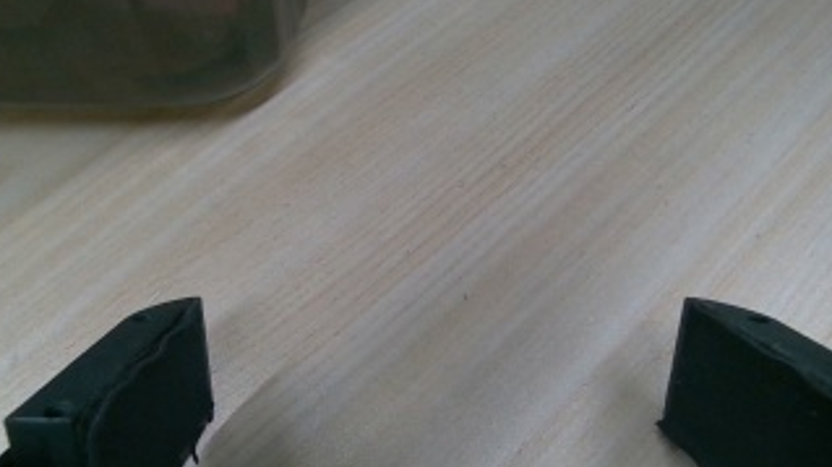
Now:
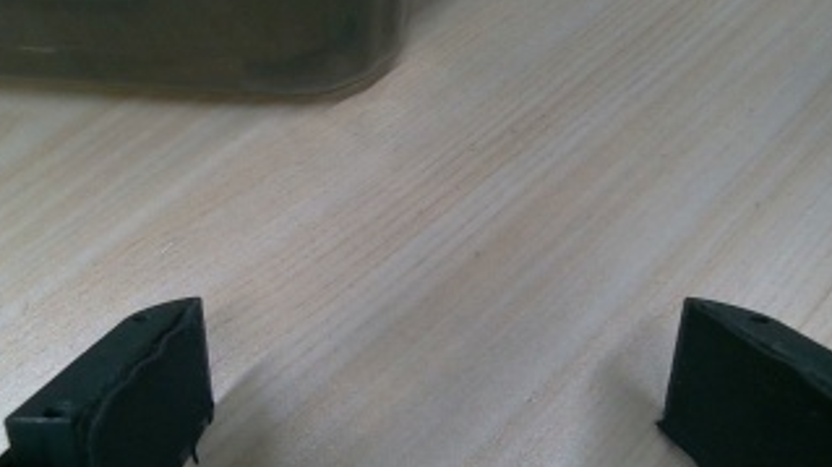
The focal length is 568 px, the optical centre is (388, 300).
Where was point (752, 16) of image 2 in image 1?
[751, 36]
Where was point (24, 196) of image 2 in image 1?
[15, 248]
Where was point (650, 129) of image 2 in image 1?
[645, 158]
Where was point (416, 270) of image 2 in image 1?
[403, 315]
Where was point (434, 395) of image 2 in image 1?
[421, 447]
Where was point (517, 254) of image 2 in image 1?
[507, 295]
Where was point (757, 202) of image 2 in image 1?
[758, 233]
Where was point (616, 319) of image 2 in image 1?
[610, 363]
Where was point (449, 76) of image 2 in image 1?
[438, 110]
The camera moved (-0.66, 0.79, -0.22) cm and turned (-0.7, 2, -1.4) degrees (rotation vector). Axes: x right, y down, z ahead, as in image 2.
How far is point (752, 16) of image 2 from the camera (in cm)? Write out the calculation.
Same point in image 1: (751, 36)
Lens distortion: small
With the camera's turn undone = (751, 36) rotated by (0.7, -2, 1.4) degrees = (732, 42)
Shift in y = 42 - 16 = 26 px
Pixels from centre = 42 - 300 = -258 px
Depth = (focal length * move down - pixels from centre * move ahead) / shift = (568 * 0.79 - (-258) * (-0.22)) / 26 = (448.72 - 56.76) / 26 = 391.96 / 26 = 15.1 cm
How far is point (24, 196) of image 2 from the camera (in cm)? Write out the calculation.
Same point in image 1: (15, 248)
Lens distortion: small
With the camera's turn undone = (15, 248) rotated by (0.7, -2, 1.4) degrees = (-13, 230)
Shift in x = -13 - 24 = -37 px
Pixels from centre = -13 - 388 = -401 px
Depth = (focal length * move right - pixels from centre * move ahead) / shift = (568 * (-0.66) - (-401) * (-0.22)) / (-37) = (-374.88 - 88.22) / (-37) = -463.1 / (-37) = 12.5 cm
